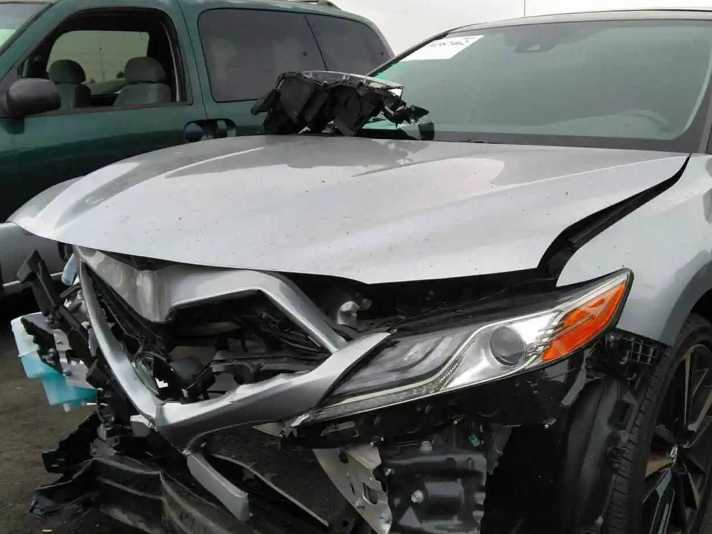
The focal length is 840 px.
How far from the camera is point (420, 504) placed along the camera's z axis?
1693 millimetres

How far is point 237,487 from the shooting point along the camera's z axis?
195cm

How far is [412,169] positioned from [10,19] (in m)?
3.53

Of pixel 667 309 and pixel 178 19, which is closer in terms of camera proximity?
pixel 667 309

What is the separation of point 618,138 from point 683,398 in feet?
2.70

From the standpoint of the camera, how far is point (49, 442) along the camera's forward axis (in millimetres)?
3524

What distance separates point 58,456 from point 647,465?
1.76 m

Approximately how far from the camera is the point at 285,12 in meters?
6.03

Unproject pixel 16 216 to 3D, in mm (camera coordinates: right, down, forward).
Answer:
(-1045, -153, 2697)

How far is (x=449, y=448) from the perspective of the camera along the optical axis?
1724 millimetres

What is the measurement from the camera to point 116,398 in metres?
2.18

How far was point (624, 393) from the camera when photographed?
197cm

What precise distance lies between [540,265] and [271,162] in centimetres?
105

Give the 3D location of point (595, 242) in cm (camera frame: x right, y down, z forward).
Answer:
(55, -6, 190)

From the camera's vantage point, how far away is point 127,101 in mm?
5181

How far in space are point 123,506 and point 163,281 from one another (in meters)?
0.86

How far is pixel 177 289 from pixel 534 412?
2.79 ft

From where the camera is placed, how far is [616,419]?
1.95 meters

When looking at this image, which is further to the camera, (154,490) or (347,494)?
(154,490)

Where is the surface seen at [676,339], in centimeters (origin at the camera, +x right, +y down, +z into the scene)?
(83, 18, 210)

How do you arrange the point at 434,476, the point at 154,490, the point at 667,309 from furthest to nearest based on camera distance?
the point at 154,490 > the point at 667,309 > the point at 434,476

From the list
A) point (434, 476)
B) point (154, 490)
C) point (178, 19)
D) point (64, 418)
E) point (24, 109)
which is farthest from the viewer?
point (178, 19)

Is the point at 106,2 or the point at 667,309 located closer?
the point at 667,309
